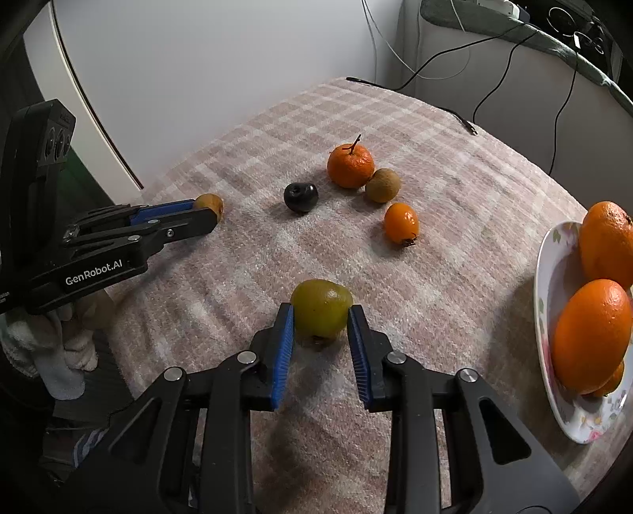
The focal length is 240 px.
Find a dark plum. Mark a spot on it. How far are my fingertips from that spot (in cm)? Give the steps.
Where the fingertips would meet: pixel (320, 317), depth ≈ 12.9 cm
Dark plum: pixel (300, 197), depth ≈ 17.1 cm
Forward = object depth - fingertip depth = 17.1 - 12.9 = 4.2 cm
Right of the fingertips ≈ -1.4 cm
Down from the fingertips ≈ -7.4 cm
Total distance = sqrt(forward^2 + right^2 + down^2) = sqrt(4.2^2 + (-1.4)^2 + (-7.4)^2) = 8.6 cm
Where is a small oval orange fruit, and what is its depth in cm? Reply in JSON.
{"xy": [401, 223], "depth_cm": 15.3}
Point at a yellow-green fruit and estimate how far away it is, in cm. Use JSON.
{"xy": [321, 307], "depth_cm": 11.7}
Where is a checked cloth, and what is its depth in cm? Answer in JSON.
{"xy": [455, 166], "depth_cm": 20.1}
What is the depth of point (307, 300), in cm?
11.9
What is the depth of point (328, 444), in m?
0.10
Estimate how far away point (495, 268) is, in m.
0.14
